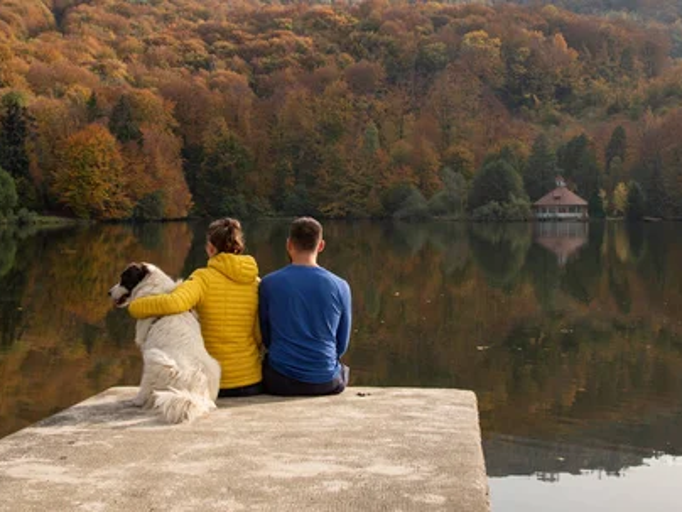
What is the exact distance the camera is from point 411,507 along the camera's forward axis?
4201 mm

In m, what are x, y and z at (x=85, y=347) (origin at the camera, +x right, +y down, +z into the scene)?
(-3.54, 1.26, 14.24)

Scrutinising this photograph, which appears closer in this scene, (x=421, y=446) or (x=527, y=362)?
(x=421, y=446)

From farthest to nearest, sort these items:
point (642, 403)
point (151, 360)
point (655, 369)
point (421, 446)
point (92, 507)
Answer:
point (655, 369), point (642, 403), point (151, 360), point (421, 446), point (92, 507)

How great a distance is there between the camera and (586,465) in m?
8.62

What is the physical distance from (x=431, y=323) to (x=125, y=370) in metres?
6.41

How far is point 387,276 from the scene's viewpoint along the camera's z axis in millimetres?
26162

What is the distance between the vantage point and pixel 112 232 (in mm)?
55285

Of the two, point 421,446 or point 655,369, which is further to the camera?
point 655,369

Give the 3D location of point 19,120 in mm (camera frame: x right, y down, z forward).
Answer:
(-21709, -9137, 69704)

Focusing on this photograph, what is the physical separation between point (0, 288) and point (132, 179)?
2176 inches

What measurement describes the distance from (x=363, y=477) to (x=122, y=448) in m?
1.39

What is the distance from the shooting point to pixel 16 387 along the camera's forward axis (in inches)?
448

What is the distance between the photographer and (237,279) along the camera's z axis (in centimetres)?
686

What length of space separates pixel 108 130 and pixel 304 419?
2969 inches

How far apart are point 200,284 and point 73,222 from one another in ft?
218

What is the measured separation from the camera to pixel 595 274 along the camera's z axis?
28.0 m

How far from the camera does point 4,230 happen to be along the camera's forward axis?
55.1 m

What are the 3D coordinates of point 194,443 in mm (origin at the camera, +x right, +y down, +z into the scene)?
(-775, 998, 5430)

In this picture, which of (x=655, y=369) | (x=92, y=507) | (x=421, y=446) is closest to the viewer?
(x=92, y=507)

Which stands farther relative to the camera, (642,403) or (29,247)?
(29,247)

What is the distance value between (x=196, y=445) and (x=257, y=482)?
867mm

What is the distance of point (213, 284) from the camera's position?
6.85m
